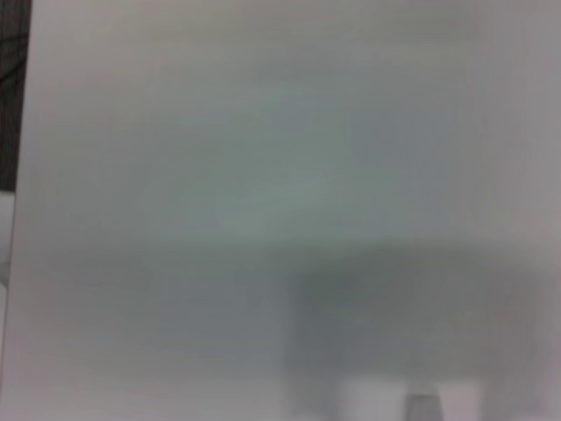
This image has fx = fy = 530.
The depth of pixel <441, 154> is 8.3 inches.
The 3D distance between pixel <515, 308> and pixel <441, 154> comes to 2.5 inches.
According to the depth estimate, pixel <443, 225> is 8.1 inches from the camera.
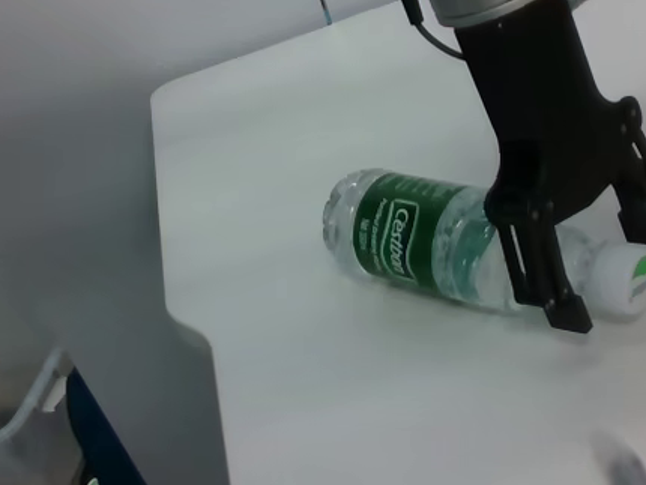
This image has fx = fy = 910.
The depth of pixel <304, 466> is 16.7 inches.
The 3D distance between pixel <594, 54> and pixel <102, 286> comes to 22.9 inches.
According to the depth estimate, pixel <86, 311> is 40.2 inches from the camera.
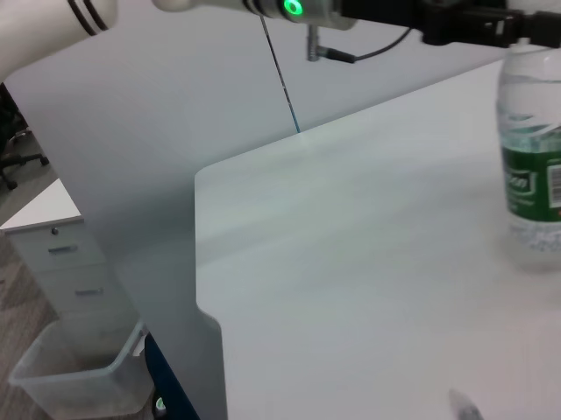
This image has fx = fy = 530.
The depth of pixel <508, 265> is 18.0 inches.
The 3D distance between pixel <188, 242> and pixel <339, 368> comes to 23.0 inches.
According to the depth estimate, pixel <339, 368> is 16.3 inches from the camera.
